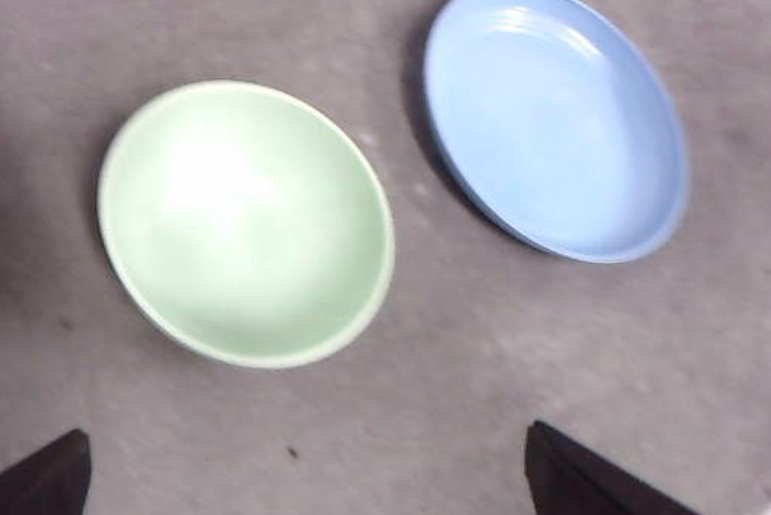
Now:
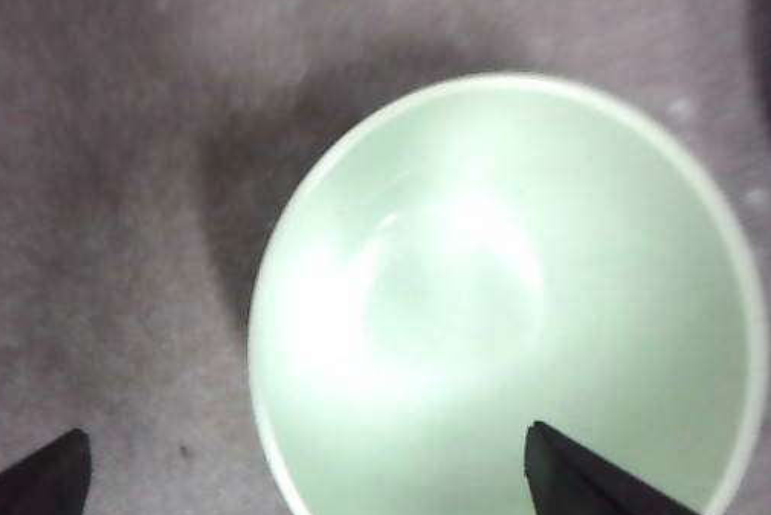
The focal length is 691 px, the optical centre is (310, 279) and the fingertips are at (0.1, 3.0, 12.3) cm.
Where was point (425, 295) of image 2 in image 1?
[210, 229]
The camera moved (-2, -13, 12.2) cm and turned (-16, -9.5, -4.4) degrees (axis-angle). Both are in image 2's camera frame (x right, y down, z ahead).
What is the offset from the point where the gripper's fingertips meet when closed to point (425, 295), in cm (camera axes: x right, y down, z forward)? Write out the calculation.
Match in image 1: (210, 229)
Lens distortion: small
Without the rotation = (210, 229) rotated by (16, 9.5, 4.4) degrees = (335, 23)
Parallax in y = 23 - 295 = -272 px
Pixels from centre = 23 - 279 = -256 px
Depth = (focal length × move down - pixels from centre × move ahead) / parallax = (691 × (-13) - (-256) × 12.2) / (-272) = (-8983 - (-3123.2)) / (-272) = -5859.8 / (-272) = 21.5 cm
Right of the camera = (x - centre x) × depth / focal length = (425 - 310) × 21.5 / 691 = 3.6 cm
Down from the camera = (y - centre y) × depth / focal length = (295 - 279) × 21.5 / 691 = 0.5 cm
Offset = (right, down, depth) - fingertips = (3.6, 0.5, 21.5) - (0.1, 3.0, 12.3) = (3.5, -2.5, 9.2) cm
Would closing now pinch that exact spot? no
